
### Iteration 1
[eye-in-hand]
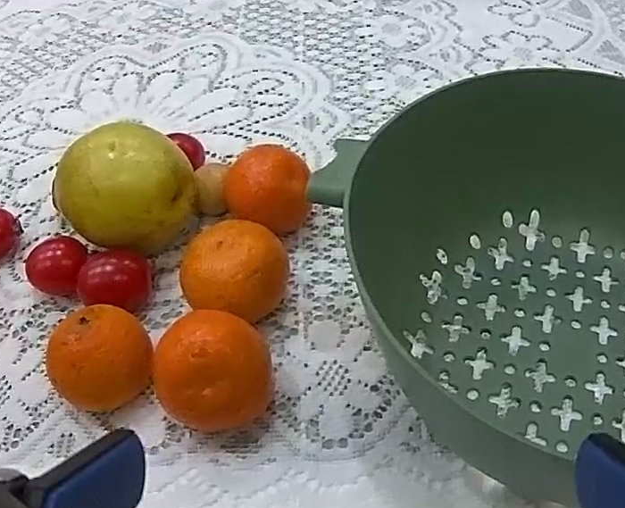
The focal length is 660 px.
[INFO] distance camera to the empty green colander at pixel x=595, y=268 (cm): 30.5
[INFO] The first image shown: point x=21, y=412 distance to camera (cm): 27.1

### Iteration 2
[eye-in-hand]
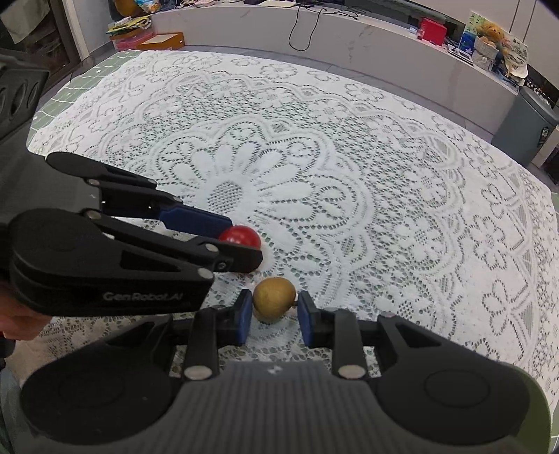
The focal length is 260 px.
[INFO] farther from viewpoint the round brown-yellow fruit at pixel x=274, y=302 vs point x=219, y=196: point x=219, y=196
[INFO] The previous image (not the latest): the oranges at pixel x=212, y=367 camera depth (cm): 23.8
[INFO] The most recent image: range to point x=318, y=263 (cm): 19.8
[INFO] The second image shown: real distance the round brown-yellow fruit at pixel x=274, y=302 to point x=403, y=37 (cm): 139.1
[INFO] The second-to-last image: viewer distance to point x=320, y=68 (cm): 43.8
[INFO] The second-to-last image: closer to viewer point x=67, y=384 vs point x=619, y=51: point x=67, y=384
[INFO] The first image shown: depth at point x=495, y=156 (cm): 29.5
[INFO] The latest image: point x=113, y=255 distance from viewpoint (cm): 7.9
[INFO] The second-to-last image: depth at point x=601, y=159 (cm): 29.4
